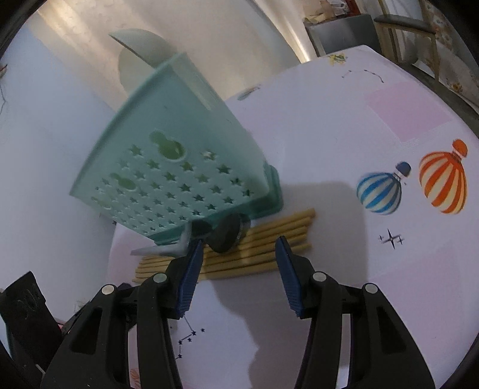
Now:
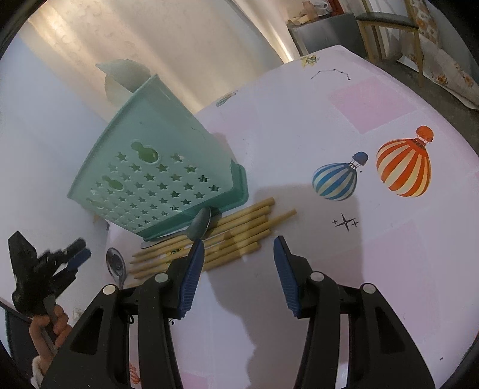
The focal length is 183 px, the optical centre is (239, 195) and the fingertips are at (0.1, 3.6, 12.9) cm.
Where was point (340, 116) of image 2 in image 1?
[378, 121]
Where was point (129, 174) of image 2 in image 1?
[144, 172]
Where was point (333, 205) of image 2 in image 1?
[379, 219]
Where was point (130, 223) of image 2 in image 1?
[141, 226]
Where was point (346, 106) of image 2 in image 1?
[384, 110]
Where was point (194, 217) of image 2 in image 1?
[219, 224]
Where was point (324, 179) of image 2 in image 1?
[369, 190]
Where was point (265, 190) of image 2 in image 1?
[302, 198]
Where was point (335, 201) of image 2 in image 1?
[381, 214]
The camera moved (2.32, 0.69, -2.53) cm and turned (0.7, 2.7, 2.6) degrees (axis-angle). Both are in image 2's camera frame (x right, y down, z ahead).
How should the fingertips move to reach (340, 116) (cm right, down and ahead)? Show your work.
Match in image 1: (378, 121)
Lens distortion: too large to triangulate
Depth by eye ~ 17.5 cm
Right of the camera ~ 11.7 cm
Down from the camera ~ -9.2 cm
Offset = (right, down, depth) - fingertips = (11.7, -9.2, 17.5) - (0.1, 3.6, 12.9) = (11.6, -12.8, 4.6) cm
Between the fingers? no
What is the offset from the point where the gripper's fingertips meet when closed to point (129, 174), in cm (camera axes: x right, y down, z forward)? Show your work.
Match in image 1: (144, 172)
Lens distortion: too large to triangulate
Depth by eye ~ 14.4 cm
Right of the camera ~ -10.0 cm
Down from the camera ~ -1.9 cm
Offset = (right, down, depth) - fingertips = (-10.0, -1.9, 14.4) - (0.1, 3.6, 12.9) = (-10.1, -5.5, 1.5) cm
Between the fingers? no
